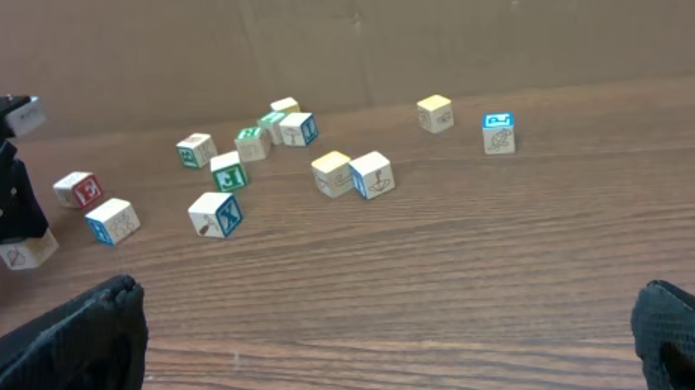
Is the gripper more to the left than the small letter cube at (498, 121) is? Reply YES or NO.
YES

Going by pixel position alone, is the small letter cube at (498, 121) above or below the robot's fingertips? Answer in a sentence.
In the picture, the small letter cube at (498, 121) is above the robot's fingertips.

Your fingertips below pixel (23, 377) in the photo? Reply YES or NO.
NO.

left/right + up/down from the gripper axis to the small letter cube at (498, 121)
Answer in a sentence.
Shift 9.3cm to the right and 12.6cm down.

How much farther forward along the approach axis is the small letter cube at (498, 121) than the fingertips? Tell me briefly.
36.9cm in the pointing direction.

